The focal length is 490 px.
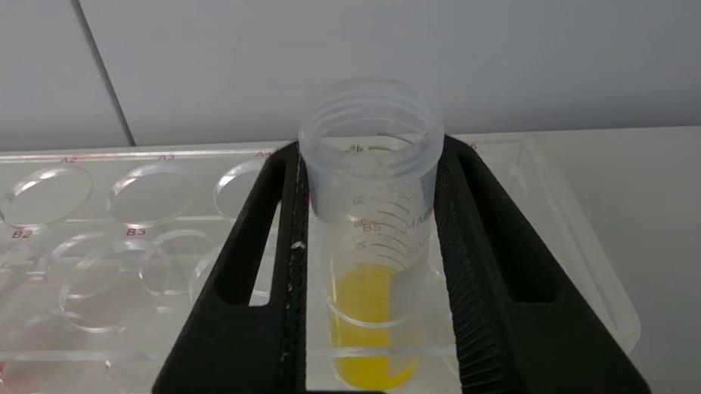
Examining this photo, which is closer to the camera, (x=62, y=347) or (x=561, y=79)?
(x=62, y=347)

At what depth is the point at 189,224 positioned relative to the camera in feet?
0.78

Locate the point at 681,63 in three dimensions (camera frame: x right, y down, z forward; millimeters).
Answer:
(194, -78, 291)

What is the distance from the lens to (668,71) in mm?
295

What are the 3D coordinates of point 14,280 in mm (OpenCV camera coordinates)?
(-148, 37, 211)

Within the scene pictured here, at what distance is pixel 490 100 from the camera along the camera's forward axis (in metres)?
0.30

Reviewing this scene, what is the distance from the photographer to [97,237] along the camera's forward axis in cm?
22.8

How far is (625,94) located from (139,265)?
0.29m

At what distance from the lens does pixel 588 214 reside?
24.8 cm

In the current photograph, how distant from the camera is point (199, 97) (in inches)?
11.44

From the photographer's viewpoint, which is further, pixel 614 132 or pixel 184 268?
pixel 614 132

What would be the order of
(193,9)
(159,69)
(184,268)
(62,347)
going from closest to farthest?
(62,347), (184,268), (193,9), (159,69)

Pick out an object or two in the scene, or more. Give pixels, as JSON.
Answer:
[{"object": "yellow tube", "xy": [371, 230]}]

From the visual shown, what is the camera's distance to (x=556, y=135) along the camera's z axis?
296mm

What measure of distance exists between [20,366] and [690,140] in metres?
0.35

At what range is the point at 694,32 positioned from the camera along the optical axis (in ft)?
0.91

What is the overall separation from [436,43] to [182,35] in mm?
141

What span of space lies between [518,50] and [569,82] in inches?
1.62
